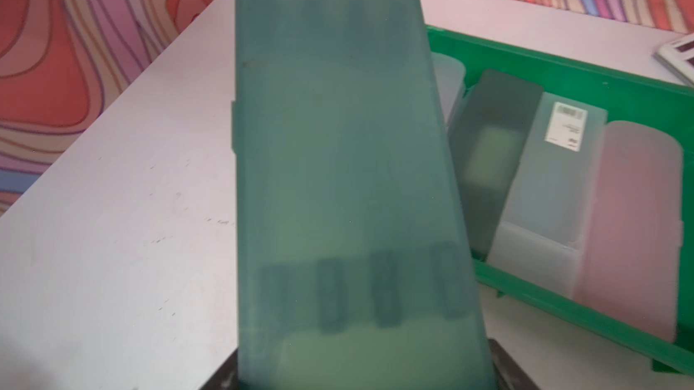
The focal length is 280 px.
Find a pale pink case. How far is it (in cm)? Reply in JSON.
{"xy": [628, 268], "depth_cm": 25.2}
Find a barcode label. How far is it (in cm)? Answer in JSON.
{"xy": [567, 118], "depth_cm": 31.3}
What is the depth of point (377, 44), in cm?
11.3
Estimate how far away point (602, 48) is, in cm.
39.9
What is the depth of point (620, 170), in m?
0.292
